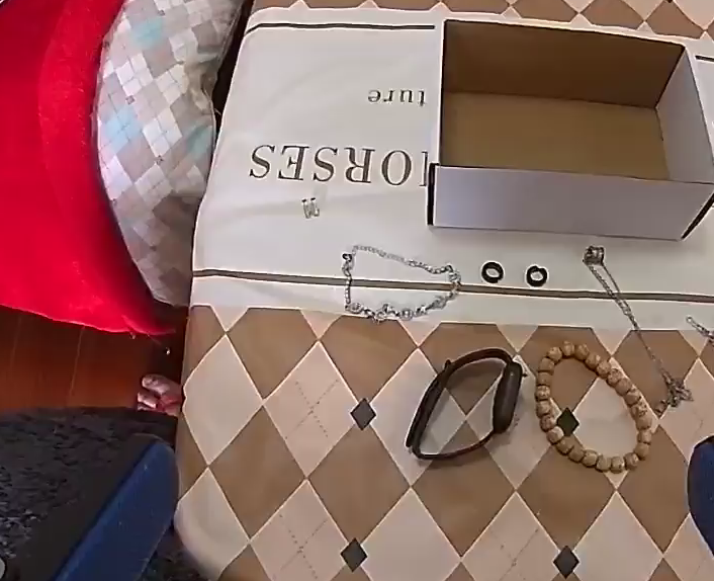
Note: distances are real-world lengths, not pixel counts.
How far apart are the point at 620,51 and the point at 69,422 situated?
469 millimetres

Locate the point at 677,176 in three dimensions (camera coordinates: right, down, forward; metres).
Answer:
(0.223, -0.079, 0.388)

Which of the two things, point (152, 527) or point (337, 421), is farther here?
point (337, 421)

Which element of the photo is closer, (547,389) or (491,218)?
(547,389)

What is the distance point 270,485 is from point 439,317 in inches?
5.76

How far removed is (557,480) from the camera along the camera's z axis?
0.339m

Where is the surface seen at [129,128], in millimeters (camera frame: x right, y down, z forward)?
(-186, -127, 466)

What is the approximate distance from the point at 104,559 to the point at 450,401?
297mm

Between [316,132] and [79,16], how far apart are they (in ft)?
0.765

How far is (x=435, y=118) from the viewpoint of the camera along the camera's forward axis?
1.165ft

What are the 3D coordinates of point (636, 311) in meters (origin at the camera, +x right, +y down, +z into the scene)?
(0.180, 0.015, 0.373)

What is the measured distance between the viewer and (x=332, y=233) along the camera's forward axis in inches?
16.26

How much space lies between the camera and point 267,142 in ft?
1.462

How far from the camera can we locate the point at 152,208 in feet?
1.659

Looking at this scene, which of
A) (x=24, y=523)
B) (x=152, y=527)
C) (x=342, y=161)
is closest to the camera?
(x=152, y=527)

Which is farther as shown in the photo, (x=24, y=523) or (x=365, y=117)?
(x=365, y=117)

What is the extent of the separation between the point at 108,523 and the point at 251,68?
17.65 inches

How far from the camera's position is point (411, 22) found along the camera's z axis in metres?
0.482

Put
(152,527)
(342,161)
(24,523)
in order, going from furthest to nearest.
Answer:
(342,161) > (24,523) > (152,527)

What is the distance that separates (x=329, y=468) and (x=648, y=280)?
0.782 ft

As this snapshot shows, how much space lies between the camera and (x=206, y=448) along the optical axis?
0.366 m

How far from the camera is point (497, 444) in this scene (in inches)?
13.83

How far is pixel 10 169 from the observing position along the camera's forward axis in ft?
1.570
